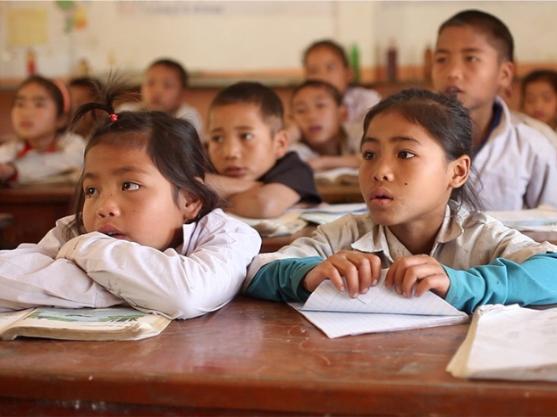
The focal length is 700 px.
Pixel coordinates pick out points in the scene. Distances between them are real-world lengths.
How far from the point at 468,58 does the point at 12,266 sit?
1831 millimetres

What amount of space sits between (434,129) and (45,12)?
5.36 m

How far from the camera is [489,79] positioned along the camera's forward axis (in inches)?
98.3

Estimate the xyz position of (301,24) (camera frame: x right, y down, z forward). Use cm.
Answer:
(19, -148, 563)

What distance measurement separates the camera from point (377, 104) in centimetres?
142

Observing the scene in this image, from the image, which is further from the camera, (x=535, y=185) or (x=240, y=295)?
(x=535, y=185)

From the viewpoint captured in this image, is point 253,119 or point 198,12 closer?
point 253,119

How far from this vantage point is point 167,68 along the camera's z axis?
520 centimetres

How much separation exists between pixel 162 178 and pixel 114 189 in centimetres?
10

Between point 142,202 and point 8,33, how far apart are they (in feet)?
17.5

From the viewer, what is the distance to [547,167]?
2.37 metres

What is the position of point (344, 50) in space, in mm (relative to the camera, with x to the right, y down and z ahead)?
(502, -1200, 5306)

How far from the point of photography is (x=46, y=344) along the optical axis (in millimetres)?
1024

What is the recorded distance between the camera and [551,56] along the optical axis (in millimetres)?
5434

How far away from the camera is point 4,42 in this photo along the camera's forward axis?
6.03m

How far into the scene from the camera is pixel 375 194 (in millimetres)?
1317

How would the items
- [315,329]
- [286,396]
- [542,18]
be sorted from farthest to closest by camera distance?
[542,18] → [315,329] → [286,396]

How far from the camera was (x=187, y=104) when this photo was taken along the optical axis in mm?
5957

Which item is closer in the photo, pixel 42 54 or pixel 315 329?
pixel 315 329

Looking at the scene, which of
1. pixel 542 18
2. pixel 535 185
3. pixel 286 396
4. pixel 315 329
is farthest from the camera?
pixel 542 18

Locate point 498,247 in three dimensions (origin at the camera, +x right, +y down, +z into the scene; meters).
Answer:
(0.41, 0.07, 1.30)

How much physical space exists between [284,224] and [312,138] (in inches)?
68.2

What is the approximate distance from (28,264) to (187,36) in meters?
4.84
